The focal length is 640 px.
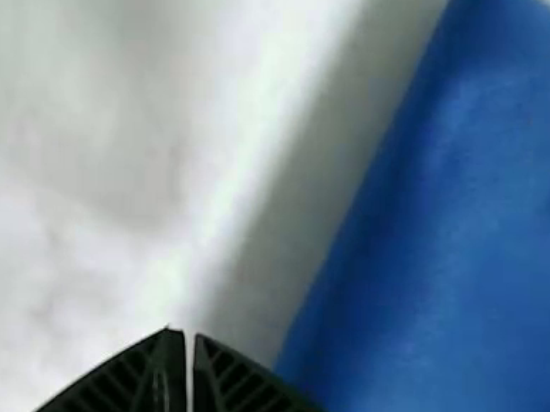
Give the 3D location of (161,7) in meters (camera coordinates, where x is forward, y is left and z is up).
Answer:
(0.115, 0.020, 0.035)

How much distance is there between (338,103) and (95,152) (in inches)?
1.88

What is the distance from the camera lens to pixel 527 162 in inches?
4.84

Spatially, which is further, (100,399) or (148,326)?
(148,326)

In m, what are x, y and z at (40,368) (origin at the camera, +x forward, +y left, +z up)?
(0.149, 0.057, -0.039)

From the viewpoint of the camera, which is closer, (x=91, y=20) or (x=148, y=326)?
(x=91, y=20)

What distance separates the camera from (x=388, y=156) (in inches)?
4.87

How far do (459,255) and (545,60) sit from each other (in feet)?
0.124

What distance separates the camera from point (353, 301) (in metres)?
0.133

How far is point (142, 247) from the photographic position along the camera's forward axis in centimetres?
13.6

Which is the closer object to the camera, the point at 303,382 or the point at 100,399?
the point at 100,399

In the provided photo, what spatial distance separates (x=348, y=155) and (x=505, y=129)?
0.091ft

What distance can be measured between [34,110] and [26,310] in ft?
0.158

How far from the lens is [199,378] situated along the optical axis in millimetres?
117

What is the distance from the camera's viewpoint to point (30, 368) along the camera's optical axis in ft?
0.489

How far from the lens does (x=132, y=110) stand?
0.122 meters

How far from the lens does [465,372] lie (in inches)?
5.62

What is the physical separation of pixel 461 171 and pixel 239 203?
43 millimetres

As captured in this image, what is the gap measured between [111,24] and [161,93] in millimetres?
15

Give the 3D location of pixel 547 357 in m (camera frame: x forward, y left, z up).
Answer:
(0.144, -0.059, -0.033)

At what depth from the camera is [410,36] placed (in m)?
0.119
